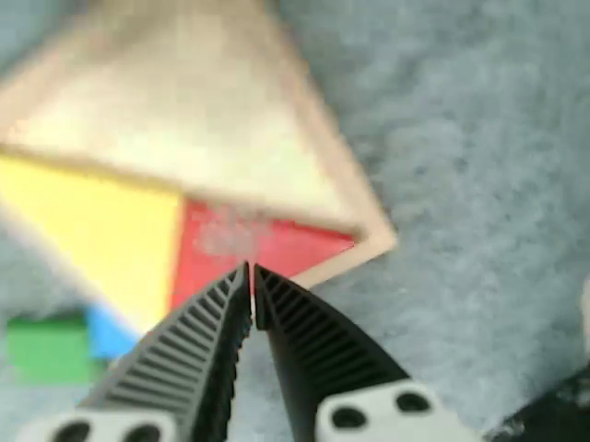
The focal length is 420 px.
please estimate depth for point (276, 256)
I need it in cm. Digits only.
17.5
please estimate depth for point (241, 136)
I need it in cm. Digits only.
15.2
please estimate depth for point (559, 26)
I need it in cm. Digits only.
13.6
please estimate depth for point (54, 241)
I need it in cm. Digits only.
16.7
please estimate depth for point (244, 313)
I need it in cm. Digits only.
11.5
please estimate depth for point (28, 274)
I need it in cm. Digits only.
18.1
